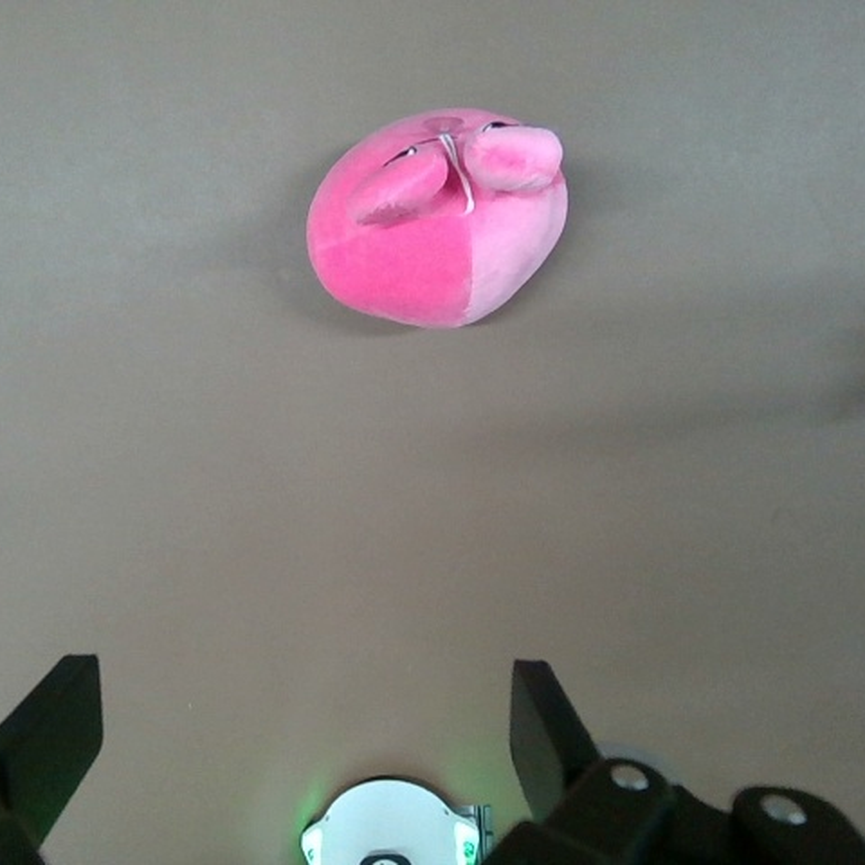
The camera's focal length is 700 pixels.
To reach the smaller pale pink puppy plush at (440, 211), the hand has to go right.
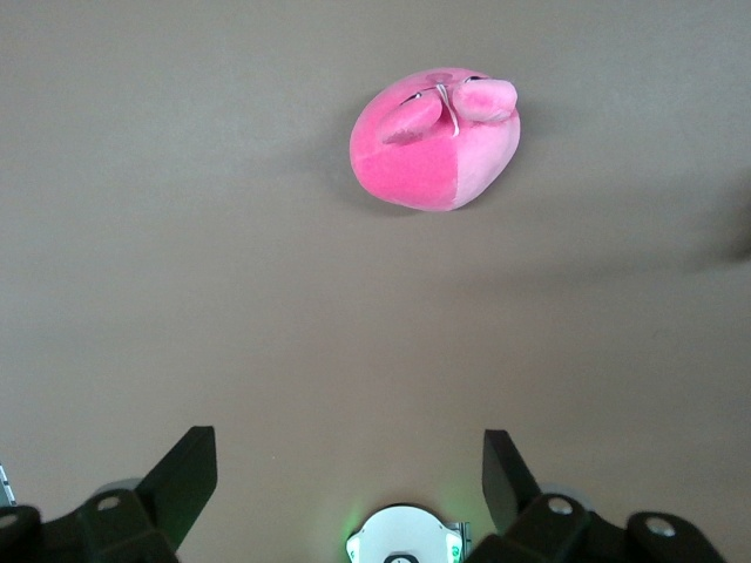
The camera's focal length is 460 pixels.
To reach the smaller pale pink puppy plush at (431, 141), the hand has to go right.
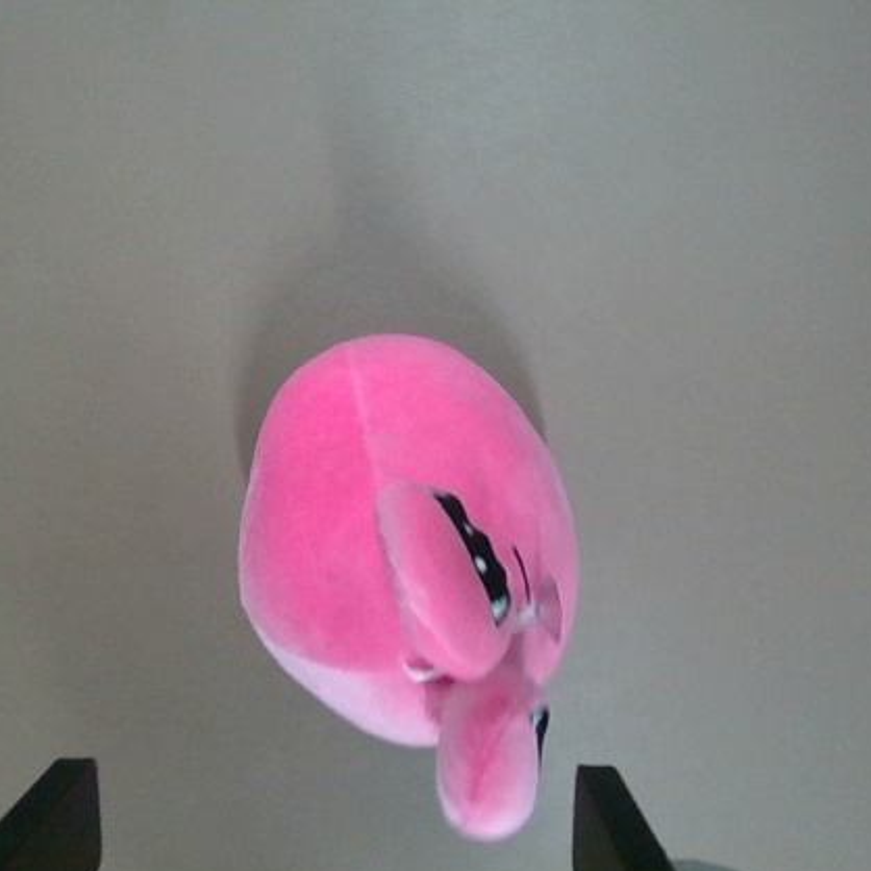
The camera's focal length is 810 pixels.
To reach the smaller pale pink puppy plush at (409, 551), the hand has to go right.
